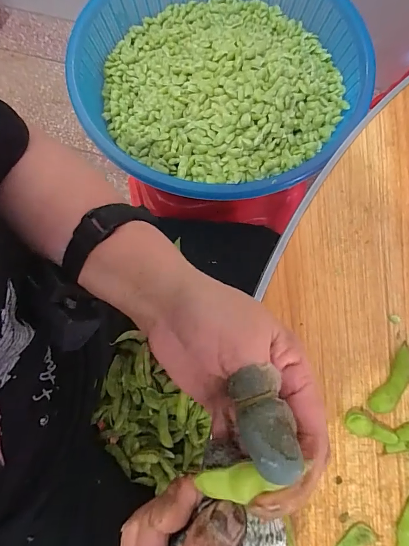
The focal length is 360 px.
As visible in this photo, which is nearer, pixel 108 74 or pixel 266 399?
pixel 266 399

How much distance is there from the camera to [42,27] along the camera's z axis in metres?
1.10

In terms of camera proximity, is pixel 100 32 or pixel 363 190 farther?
pixel 100 32

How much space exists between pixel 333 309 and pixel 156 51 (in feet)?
1.49

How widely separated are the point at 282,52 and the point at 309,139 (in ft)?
0.40

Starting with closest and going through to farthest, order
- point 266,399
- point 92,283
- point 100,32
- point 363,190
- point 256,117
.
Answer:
point 266,399
point 92,283
point 363,190
point 256,117
point 100,32

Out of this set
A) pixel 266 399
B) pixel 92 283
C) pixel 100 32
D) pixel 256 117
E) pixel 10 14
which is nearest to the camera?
pixel 266 399

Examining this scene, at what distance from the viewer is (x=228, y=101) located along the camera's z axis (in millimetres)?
408

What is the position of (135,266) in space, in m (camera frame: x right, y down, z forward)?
(-0.045, -0.006, 0.237)

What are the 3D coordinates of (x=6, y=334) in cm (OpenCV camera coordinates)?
(-12.6, 3.7, 23.5)

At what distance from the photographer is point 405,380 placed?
0.852ft

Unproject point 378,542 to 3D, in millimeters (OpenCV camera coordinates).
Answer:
(107, 164, 252)

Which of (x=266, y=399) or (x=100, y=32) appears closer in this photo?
(x=266, y=399)

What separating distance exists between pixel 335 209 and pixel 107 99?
397 mm

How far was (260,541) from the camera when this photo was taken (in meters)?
0.18

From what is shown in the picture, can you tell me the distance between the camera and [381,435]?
25.9 centimetres

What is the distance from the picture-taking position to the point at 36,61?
1.08 metres

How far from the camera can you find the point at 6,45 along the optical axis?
107.2 centimetres

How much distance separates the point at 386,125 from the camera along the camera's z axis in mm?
304

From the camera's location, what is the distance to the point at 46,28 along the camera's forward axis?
43.43 inches

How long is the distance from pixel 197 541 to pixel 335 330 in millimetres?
159

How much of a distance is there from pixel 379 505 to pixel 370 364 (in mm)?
84

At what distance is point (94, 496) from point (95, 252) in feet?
1.10
